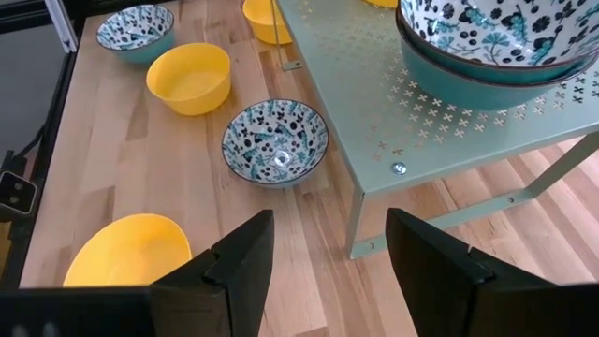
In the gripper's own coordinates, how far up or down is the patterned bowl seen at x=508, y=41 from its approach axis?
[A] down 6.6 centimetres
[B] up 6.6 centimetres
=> [B]
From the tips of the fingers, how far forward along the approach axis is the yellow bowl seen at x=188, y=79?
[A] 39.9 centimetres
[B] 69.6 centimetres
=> [A]
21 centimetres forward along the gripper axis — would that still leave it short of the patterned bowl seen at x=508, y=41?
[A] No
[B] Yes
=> [A]
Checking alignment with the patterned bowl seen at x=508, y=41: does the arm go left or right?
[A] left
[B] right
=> [B]
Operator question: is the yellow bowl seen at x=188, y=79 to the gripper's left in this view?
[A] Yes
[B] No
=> [A]
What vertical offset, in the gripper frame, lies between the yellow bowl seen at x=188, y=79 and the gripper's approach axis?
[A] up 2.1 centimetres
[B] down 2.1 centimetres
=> [A]
